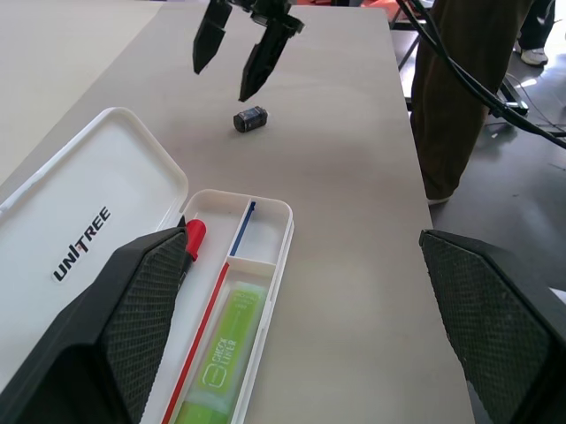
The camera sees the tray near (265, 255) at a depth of 0.281 m.
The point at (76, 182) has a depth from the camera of 0.210 m.
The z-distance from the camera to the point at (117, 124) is 0.244 m.
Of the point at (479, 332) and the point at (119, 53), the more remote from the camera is the point at (119, 53).
